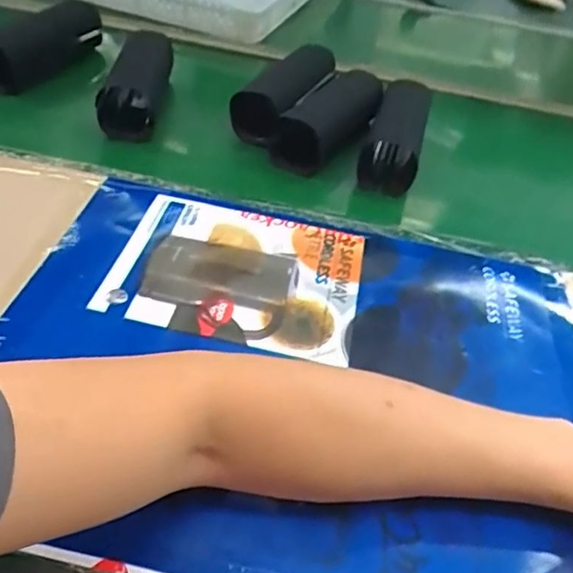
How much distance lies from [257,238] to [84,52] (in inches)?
22.89

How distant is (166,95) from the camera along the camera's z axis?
82.9 cm

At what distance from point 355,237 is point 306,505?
0.969 feet

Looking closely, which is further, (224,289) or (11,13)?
(11,13)

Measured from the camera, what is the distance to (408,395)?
360 mm

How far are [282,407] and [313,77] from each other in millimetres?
597

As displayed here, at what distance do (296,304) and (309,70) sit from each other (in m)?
0.44

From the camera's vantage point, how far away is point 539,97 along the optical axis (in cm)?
187.2

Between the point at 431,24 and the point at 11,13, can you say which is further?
the point at 431,24

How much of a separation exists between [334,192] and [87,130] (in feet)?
1.22

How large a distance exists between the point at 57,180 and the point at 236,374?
40.3 centimetres

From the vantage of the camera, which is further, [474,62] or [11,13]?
[474,62]

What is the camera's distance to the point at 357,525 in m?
0.36

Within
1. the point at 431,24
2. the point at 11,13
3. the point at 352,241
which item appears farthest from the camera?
the point at 431,24

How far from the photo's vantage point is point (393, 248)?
0.58 meters

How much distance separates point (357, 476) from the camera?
346 mm

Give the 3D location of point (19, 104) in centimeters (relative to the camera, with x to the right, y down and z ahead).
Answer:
(-36.5, -25.0, 76.7)

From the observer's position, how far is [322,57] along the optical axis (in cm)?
81.4

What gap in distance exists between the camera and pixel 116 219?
0.56m

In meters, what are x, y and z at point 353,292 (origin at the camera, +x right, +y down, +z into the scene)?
(0.062, 0.005, 0.522)

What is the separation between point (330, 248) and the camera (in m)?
0.56

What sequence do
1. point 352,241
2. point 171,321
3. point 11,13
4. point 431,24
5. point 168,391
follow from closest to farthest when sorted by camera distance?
point 168,391 → point 171,321 → point 352,241 → point 11,13 → point 431,24

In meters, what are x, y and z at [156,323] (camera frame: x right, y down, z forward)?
(-0.108, 0.031, 0.463)
